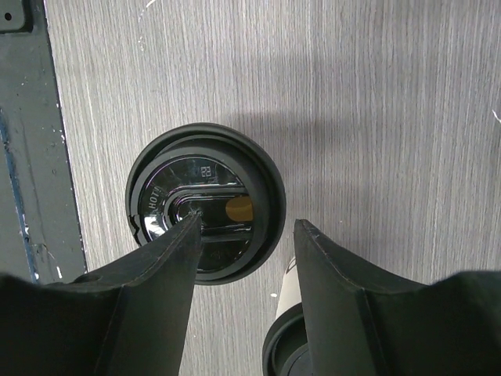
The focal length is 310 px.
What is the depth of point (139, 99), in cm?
26.7
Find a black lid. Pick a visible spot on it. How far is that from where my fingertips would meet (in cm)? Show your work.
Where the fingertips would meet: pixel (245, 224), depth ≈ 14.9 cm
Black lid: pixel (212, 187), depth ≈ 15.0 cm
Forward = object depth − fingertip depth = 15.0 − 14.9 = 0.1 cm
Right of the fingertips ≈ -1.6 cm
Down from the fingertips ≈ -1.8 cm
Distance = √(forward² + right² + down²) = √(0.1² + (-1.6)² + (-1.8)²) = 2.4 cm
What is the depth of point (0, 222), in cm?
30.6
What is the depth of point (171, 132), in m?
0.156
